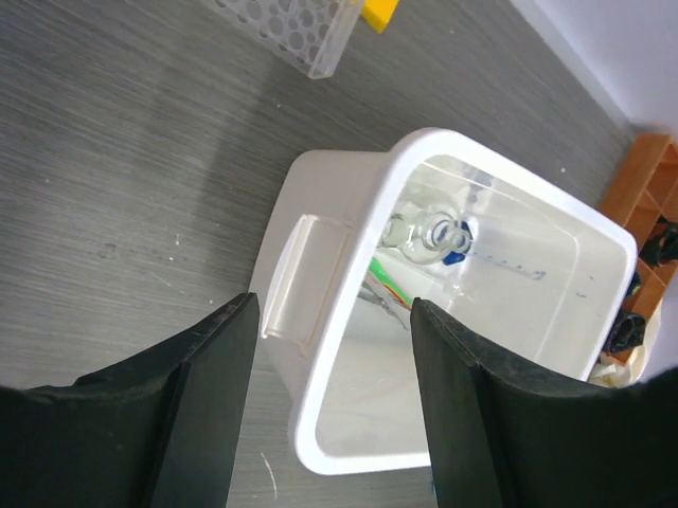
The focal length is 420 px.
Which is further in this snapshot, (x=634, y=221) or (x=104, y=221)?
(x=634, y=221)

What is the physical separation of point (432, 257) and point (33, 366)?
0.369 meters

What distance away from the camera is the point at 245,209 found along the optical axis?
0.375 meters

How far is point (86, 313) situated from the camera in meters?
0.334

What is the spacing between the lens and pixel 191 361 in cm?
8.5

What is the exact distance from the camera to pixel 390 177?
0.228 m

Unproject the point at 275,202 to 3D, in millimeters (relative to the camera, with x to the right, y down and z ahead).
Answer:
(-59, -50, 388)

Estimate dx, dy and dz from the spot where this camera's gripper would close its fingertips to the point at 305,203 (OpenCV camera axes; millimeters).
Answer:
(-24, -58, 179)

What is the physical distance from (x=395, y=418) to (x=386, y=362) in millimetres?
167

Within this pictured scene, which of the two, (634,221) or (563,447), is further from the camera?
(634,221)

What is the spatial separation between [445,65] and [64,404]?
0.474 m

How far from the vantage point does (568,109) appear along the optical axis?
562mm

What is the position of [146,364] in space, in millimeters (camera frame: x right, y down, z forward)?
(-39, 22, 83)

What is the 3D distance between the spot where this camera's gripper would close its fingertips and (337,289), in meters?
0.084

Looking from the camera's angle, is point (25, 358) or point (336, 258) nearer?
point (336, 258)

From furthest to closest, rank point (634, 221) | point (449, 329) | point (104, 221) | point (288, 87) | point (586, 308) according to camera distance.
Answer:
point (634, 221), point (586, 308), point (288, 87), point (104, 221), point (449, 329)

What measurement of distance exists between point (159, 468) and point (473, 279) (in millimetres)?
502

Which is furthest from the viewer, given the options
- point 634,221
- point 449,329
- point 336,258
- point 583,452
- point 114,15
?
point 634,221

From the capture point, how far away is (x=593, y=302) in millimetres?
417

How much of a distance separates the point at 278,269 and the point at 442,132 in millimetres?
125

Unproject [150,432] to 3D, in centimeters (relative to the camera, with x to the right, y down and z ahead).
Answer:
(-3.0, 2.8, 6.5)

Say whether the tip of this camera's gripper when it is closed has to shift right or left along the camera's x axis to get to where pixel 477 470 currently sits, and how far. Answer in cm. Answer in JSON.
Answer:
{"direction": "right", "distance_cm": 2.9}

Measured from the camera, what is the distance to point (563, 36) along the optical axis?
1.693 ft

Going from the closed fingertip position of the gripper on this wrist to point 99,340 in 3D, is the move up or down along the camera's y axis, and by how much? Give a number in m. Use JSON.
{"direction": "down", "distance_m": 0.054}

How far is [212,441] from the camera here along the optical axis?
0.314 ft

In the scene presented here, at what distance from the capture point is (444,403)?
0.102 m

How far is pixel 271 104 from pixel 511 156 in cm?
32.8
